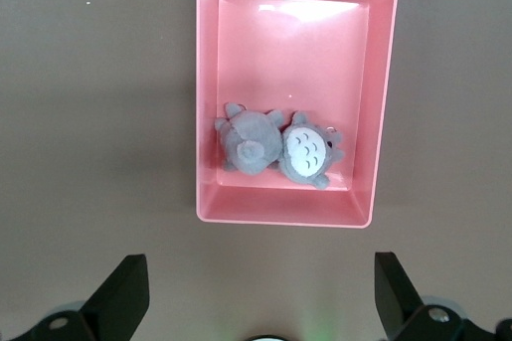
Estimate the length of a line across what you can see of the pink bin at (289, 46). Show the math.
True span: about 24.5 cm
Edges: (197, 97), (383, 107)
Apparent span = sqrt((383 - 197)^2 + (107 - 97)^2) = 186 px
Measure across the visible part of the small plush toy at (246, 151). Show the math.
True span: about 8.7 cm
Edges: (245, 173), (250, 111)
Apparent span = sqrt((250 - 245)^2 + (173 - 111)^2) = 62 px
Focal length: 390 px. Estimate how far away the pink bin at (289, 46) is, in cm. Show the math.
Depth = focal length * true span / apparent span = 390 * 24.5 / 186 = 51.4 cm
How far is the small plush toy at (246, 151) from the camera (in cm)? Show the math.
Depth = focal length * true span / apparent span = 390 * 8.7 / 62 = 54.7 cm
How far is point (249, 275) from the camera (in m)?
0.661
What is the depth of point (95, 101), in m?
0.585
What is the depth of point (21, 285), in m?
0.661
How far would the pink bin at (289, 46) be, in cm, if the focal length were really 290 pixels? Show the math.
Depth = focal length * true span / apparent span = 290 * 24.5 / 186 = 38.2 cm
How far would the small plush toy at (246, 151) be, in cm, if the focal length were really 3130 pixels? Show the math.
Depth = focal length * true span / apparent span = 3130 * 8.7 / 62 = 439.2 cm
